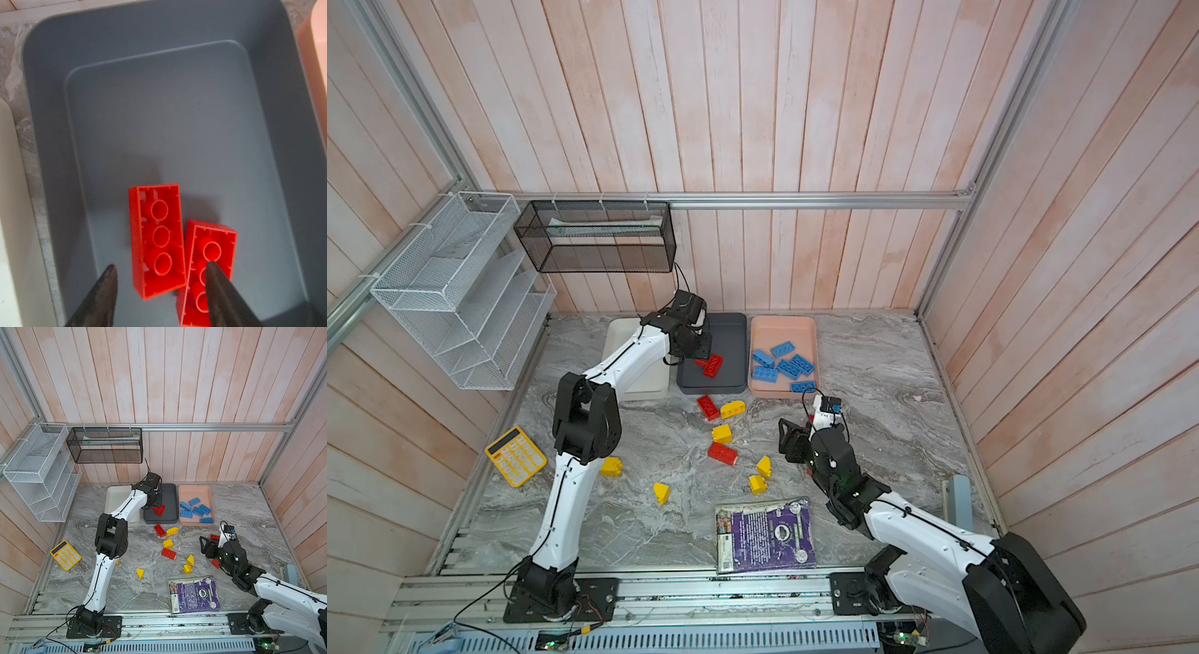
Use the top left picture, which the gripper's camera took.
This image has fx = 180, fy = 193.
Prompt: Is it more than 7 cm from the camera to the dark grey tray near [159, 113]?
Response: yes

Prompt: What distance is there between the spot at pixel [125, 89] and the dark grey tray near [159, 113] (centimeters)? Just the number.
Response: 3.5

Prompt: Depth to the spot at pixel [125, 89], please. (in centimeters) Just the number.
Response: 16.1

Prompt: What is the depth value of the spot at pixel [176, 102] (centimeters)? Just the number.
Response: 16.3

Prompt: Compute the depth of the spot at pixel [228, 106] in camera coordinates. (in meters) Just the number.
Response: 0.166

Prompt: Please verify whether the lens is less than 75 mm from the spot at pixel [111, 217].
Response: no

